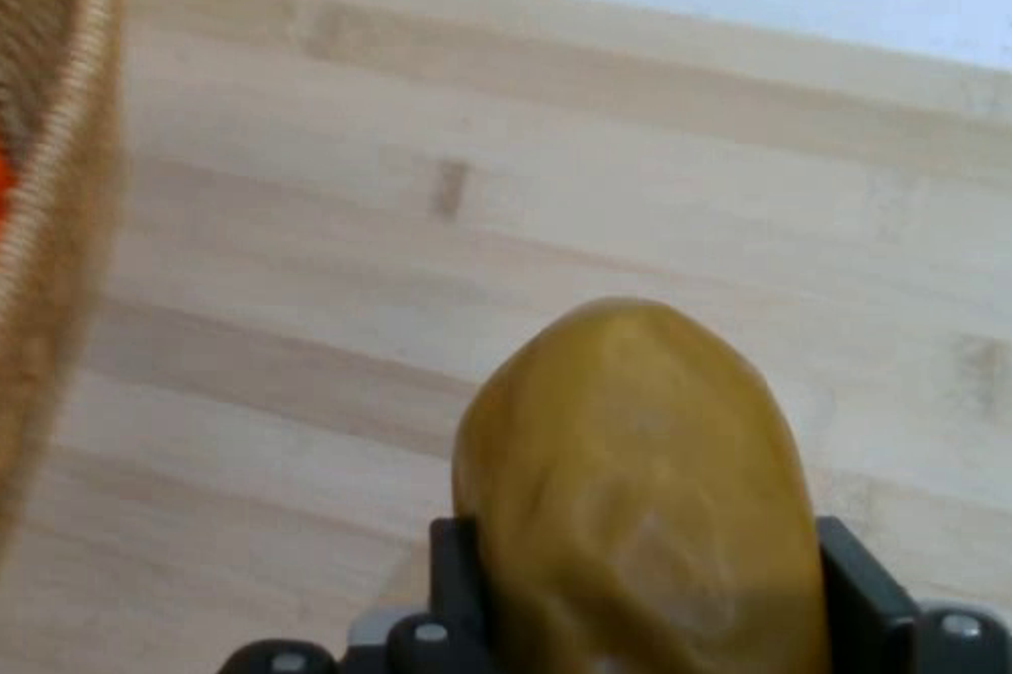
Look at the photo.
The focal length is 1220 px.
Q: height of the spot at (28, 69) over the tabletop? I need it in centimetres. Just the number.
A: 1.6
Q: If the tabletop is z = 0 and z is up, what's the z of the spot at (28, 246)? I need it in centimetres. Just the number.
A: 7.8
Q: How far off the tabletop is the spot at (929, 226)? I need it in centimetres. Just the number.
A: 0.0
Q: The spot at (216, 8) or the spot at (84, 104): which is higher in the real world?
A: spot at (84, 104)
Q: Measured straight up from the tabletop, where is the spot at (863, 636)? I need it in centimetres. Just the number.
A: 14.6
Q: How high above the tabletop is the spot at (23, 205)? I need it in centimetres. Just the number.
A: 8.0
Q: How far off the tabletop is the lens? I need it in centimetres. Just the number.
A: 30.1
